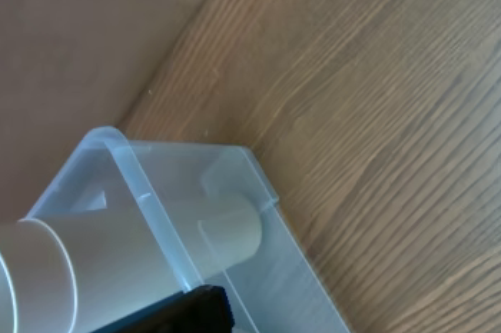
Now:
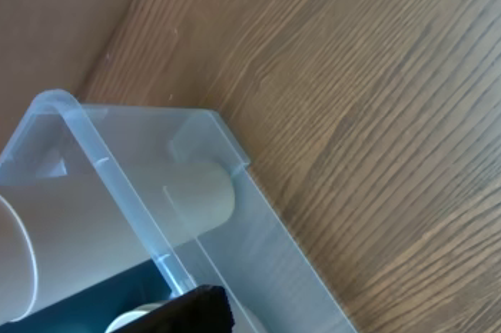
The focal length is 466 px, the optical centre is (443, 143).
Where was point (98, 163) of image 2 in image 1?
[140, 198]
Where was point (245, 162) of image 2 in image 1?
[274, 198]
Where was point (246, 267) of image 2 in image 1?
[269, 303]
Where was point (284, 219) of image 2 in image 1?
[308, 257]
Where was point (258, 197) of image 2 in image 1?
[284, 234]
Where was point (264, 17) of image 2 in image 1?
[300, 61]
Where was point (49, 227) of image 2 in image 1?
[91, 259]
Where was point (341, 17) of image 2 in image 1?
[375, 65]
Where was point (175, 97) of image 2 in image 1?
[210, 133]
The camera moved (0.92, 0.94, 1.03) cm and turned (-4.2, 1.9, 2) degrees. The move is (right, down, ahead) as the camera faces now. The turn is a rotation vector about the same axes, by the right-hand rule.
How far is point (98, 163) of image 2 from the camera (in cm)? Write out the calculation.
In image 1: (140, 198)
Lens distortion: too large to triangulate
Estimated depth ≈ 30.8 cm
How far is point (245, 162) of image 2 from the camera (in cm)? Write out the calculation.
In image 1: (274, 198)
Lens distortion: small
Without the rotation = (274, 198) rotated by (4.2, -1.9, -2) degrees = (259, 170)
Disparity in x = 259 - 245 = 14 px
Pixels from centre = 259 - 443 = -184 px
Depth = (focal length * move right - pixels from centre * move ahead) / disparity = (466 * 0.92 - (-184) * 1.03) / 14 = (428.72 - (-189.52)) / 14 = 618.24 / 14 = 44.2 cm
